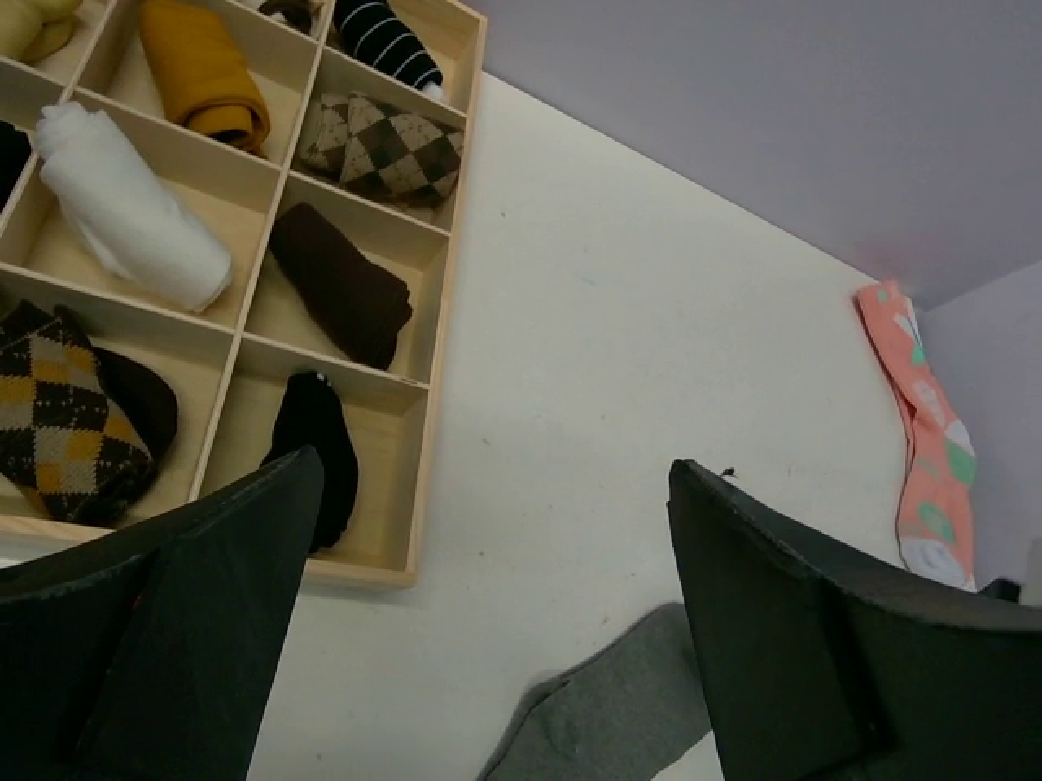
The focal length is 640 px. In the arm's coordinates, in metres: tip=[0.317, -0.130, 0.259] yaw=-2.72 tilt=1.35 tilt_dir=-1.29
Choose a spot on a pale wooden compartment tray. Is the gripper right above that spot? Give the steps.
Pale wooden compartment tray: pixel (225, 358)
Going straight down, the gripper lands at: (271, 590)
Gap right in the picture ≈ -0.048 m
Gap up in the picture ≈ 0.115 m
Picture right, in the arm's axes = (cos(yaw), sin(yaw)) = (cos(-2.72), sin(-2.72)) = (-0.912, -0.409)
Picture up, in the arm's axes = (-sin(yaw), cos(yaw)) = (0.409, -0.912)
Move = gap right × picture right + gap up × picture up = -0.048 × (-0.912, -0.409) + 0.115 × (0.409, -0.912) = (0.091, -0.085) m
Goal = tip + move = (0.317, -0.130) + (0.091, -0.085) = (0.408, -0.215) m
Distance to move = √(0.091² + (-0.085)²) = 0.125 m
Lined up (within 0.02 m)? 0.125 ≥ 0.02, so no
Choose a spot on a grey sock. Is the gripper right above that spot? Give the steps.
Grey sock: pixel (624, 715)
Going straight down, the gripper lands at: (271, 590)
Gap right in the picture ≈ 0.236 m
Gap up in the picture ≈ -0.062 m
Picture right, in the arm's axes = (cos(yaw), sin(yaw)) = (cos(-2.72), sin(-2.72)) = (-0.912, -0.409)
Picture up, in the arm's axes = (-sin(yaw), cos(yaw)) = (0.409, -0.912)
Move = gap right × picture right + gap up × picture up = 0.236 × (-0.912, -0.409) + (-0.062) × (0.409, -0.912) = (-0.241, -0.040) m
Goal = tip + move = (0.317, -0.130) + (-0.241, -0.040) = (0.076, -0.170) m
Distance to move = √((-0.241)² + (-0.040)²) = 0.244 m
Lined up (within 0.02 m)? 0.244 ≥ 0.02, so no
